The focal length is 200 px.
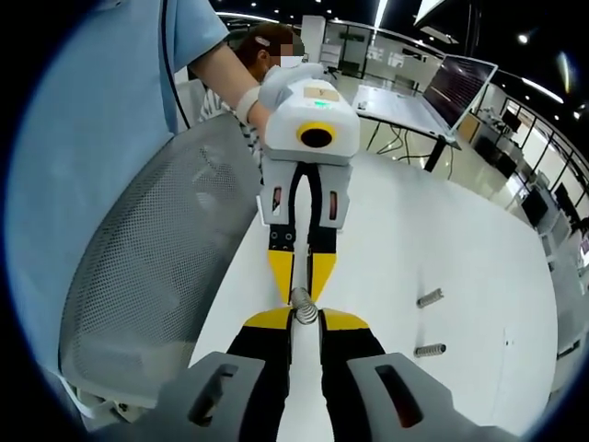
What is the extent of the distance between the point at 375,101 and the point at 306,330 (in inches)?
21.53

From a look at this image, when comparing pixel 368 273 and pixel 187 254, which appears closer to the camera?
pixel 187 254

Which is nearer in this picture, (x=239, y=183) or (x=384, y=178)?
(x=239, y=183)

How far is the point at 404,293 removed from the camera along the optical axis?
10.24 inches

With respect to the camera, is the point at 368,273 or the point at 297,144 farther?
the point at 368,273

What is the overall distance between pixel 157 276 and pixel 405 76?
20.105ft

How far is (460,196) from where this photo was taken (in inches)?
17.09

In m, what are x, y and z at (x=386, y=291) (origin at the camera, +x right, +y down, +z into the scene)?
(0.127, 0.099, 0.262)

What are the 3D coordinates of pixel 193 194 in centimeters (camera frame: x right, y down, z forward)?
(-15.6, -4.4, 24.7)

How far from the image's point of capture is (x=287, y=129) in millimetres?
104

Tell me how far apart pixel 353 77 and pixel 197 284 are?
6.063 metres

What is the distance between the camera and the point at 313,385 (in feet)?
0.585

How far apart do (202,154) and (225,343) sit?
0.266 meters

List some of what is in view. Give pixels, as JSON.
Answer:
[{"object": "large dark screen", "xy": [461, 88]}, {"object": "mesh office chair", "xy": [157, 267]}]

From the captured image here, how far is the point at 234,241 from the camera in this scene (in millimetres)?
318

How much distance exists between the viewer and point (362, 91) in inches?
19.12

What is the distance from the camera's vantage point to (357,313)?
0.241m

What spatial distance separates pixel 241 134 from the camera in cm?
30.2
